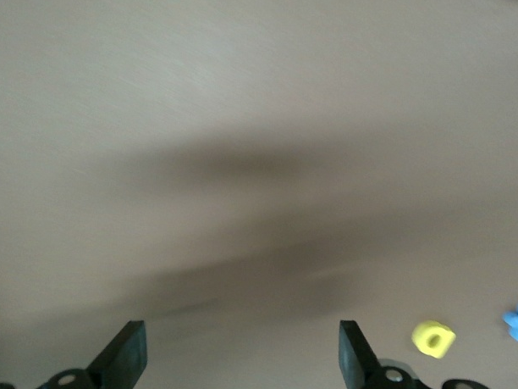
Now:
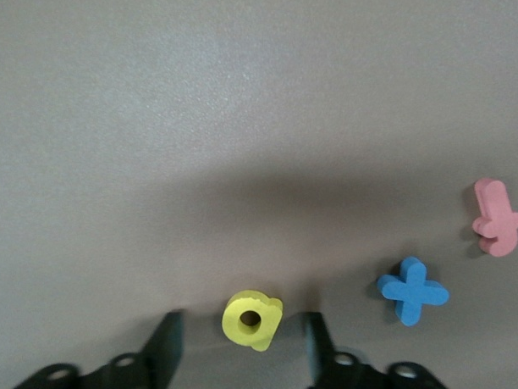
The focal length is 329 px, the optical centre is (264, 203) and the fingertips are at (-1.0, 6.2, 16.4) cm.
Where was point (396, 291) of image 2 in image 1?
[517, 323]
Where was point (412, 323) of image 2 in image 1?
out of view
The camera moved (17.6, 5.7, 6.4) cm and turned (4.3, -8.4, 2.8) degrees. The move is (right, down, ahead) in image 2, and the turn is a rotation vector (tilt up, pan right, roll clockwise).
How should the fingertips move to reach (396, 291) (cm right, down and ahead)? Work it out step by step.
In image 1: (517, 323)
Lens distortion: small
With the camera's turn undone = (517, 323) rotated by (-4.3, 8.4, -2.8) degrees = (623, 356)
Disparity in x = 623 - 396 = 227 px
Pixels from centre = 623 - 264 = 359 px
Depth = (focal length * move right - pixels from centre * move ahead) / disparity = (329 * 17.6 - 359 * 6.4) / 227 = (5790.4 - 2297.6) / 227 = 3492.8 / 227 = 15.4 cm
Right of the camera = (x - centre x) * depth / focal length = (396 - 264) * 15.4 / 329 = 6.2 cm
Down from the camera = (y - centre y) * depth / focal length = (291 - 203) * 15.4 / 329 = 4.1 cm
Offset = (right, down, depth) - fingertips = (6.2, 4.1, 15.4) - (-1.0, 6.2, 16.4) = (7.2, -2.1, -1.0) cm
Between the fingers? no
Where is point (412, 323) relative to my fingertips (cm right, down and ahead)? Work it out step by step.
In image 1: out of view, so can't triangulate
Depth ≈ 14.7 cm
Right of the camera = (x - centre x) * depth / focal length = (412 - 264) * 14.7 / 329 = 6.6 cm
Down from the camera = (y - centre y) * depth / focal length = (323 - 203) * 14.7 / 329 = 5.4 cm
Offset = (right, down, depth) - fingertips = (6.6, 5.4, 14.7) - (-1.0, 6.2, 16.4) = (7.6, -0.8, -1.7) cm
Between the fingers? no
